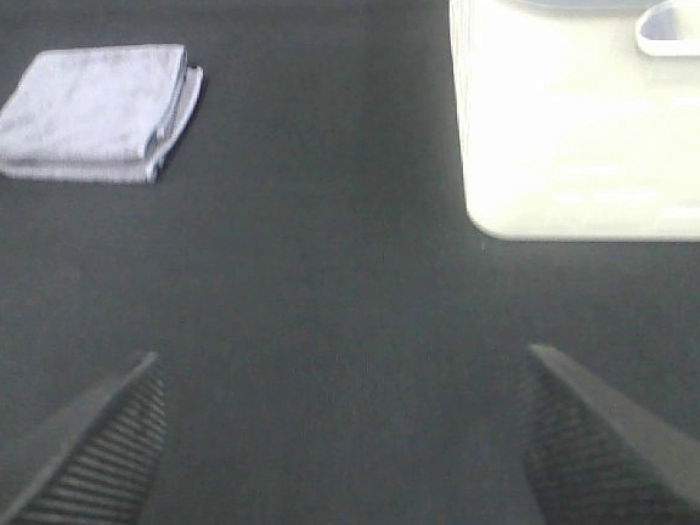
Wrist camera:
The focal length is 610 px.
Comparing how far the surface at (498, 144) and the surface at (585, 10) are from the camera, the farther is the surface at (498, 144).
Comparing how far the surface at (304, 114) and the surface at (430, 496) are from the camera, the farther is the surface at (304, 114).
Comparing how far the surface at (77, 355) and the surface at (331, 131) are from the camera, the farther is the surface at (331, 131).
